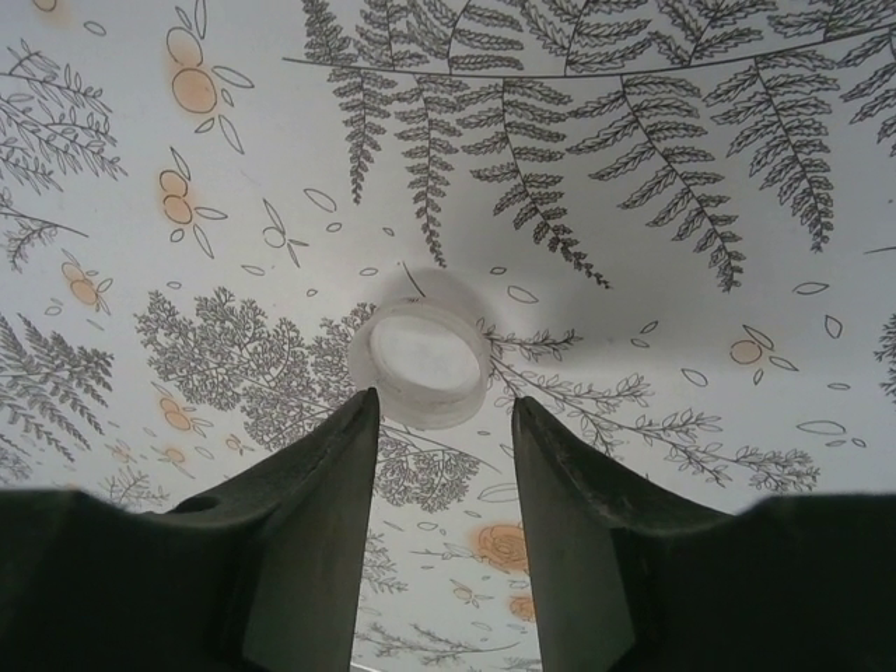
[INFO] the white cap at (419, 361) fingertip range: 2.4 cm
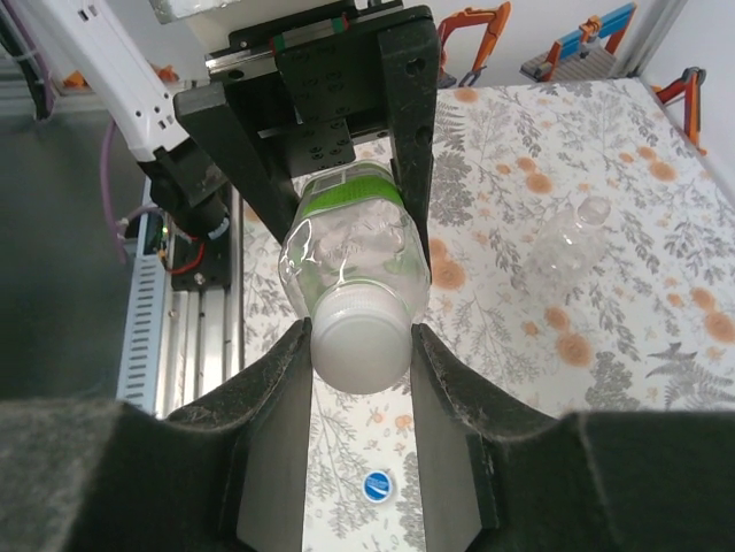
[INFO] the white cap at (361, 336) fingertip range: 1.6 cm
